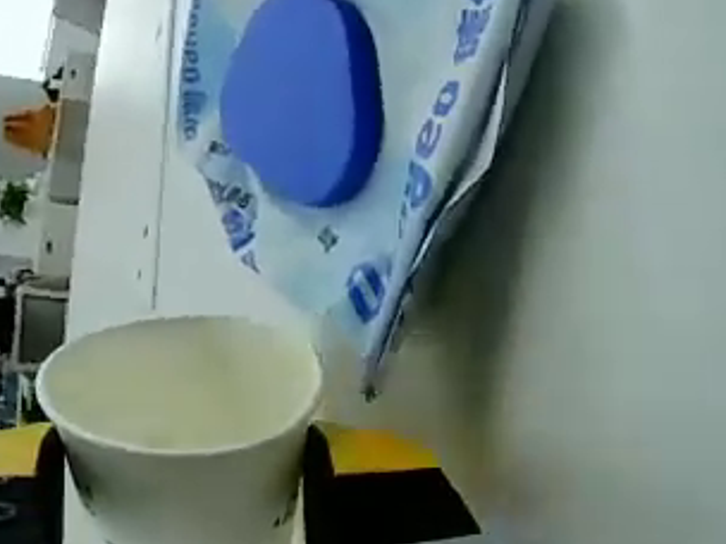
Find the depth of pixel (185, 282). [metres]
Roughly 0.299m.
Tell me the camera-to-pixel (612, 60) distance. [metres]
0.093m.
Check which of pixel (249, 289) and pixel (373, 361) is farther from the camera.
Pixel (249, 289) is the farther one.
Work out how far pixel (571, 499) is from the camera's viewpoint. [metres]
Around 0.095m.
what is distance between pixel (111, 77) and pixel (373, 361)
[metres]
About 0.785m.
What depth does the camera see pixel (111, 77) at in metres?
Roughly 0.696m.
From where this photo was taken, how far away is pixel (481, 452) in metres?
Roughly 0.118m from the viewpoint.
